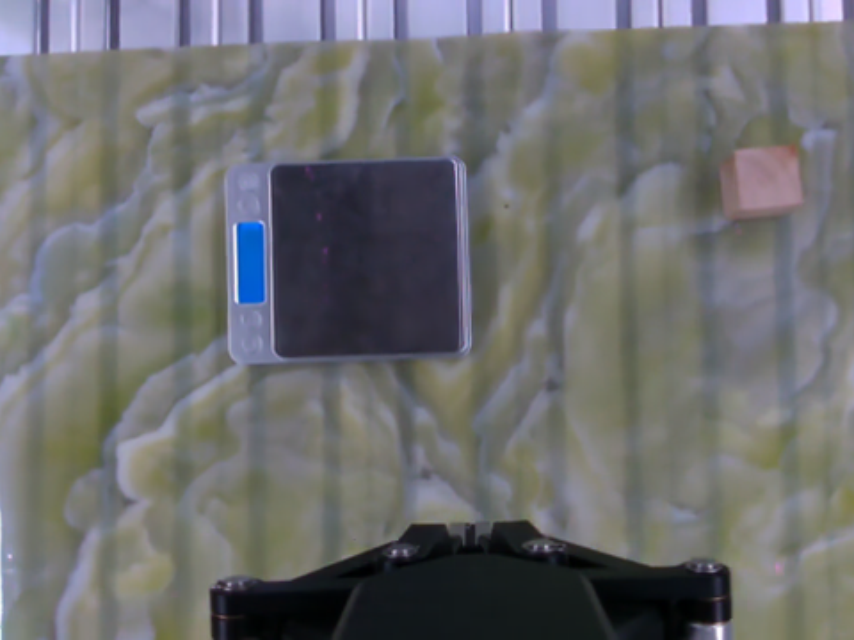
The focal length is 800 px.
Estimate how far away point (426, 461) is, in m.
0.430
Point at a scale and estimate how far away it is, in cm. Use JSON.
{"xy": [349, 260], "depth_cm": 41.9}
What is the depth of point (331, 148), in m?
0.437
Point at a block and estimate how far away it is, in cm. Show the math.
Pixel: (762, 184)
Edges: (757, 148), (764, 215)
Apparent span = sqrt((764 - 757)**2 + (215 - 148)**2) = 67 px
Physical span ~ 3.3 cm
Depth = focal length * physical span / apparent span = 800 * 3.3 / 67 = 39.4 cm
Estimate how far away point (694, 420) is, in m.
0.424
